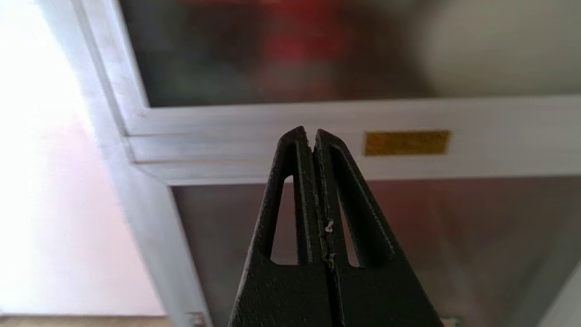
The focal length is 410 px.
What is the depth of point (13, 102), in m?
0.714
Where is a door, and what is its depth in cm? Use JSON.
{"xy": [312, 18], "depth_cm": 37.2}
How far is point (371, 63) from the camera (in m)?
0.399
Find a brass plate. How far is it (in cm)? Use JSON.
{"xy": [407, 142], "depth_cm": 45.5}
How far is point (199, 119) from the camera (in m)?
0.446
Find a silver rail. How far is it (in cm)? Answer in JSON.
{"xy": [536, 139], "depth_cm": 44.6}
